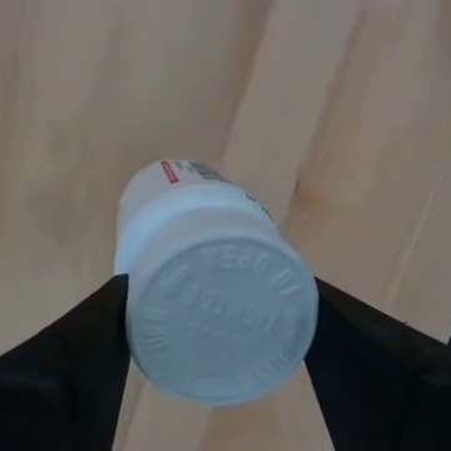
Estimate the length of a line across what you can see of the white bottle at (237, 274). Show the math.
Physical span: about 3.8 cm
Edge pixels: (127, 296), (304, 261)
Span in pixels = sqrt((304 - 127)^2 + (296 - 261)^2) = 180 px
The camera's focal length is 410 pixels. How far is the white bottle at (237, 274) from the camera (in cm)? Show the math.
Depth = focal length * physical span / span in pixels = 410 * 3.8 / 180 = 8.7 cm
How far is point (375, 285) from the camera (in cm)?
25.2
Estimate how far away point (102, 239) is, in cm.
20.8
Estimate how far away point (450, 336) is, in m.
0.275
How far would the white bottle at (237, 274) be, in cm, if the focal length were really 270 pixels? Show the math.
Depth = focal length * physical span / span in pixels = 270 * 3.8 / 180 = 5.7 cm
